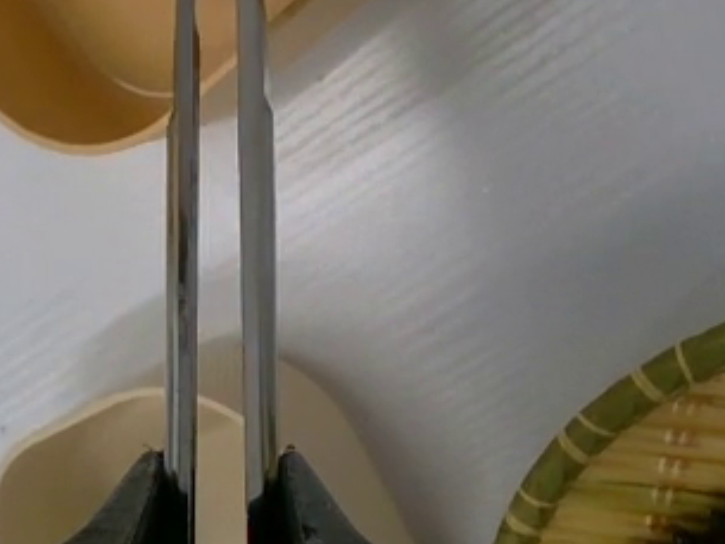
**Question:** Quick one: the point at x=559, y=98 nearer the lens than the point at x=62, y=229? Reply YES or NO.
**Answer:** YES

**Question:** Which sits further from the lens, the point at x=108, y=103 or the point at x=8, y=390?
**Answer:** the point at x=8, y=390

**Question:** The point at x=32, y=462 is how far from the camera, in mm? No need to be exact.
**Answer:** 236 mm

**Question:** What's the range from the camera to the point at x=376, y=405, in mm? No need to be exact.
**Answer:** 240 mm

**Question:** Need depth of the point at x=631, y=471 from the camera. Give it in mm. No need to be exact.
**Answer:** 209 mm

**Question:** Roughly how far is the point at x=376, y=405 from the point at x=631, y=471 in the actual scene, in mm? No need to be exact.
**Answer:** 64 mm

